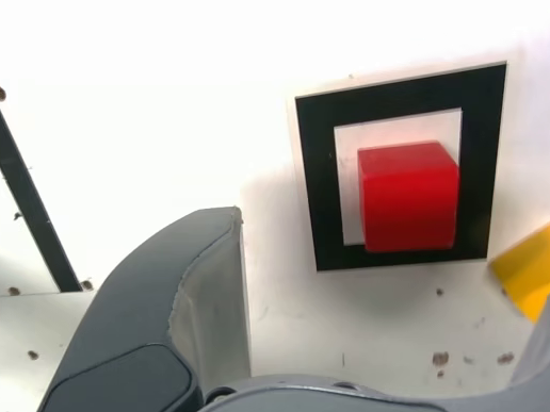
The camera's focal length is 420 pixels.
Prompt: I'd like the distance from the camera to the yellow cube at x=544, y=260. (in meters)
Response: 0.212 meters.

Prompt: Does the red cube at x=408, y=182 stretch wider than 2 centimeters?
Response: Yep.

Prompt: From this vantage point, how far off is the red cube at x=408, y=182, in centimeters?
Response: 18.4 centimeters.

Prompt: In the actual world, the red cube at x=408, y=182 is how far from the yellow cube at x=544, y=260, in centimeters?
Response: 9.3 centimeters.

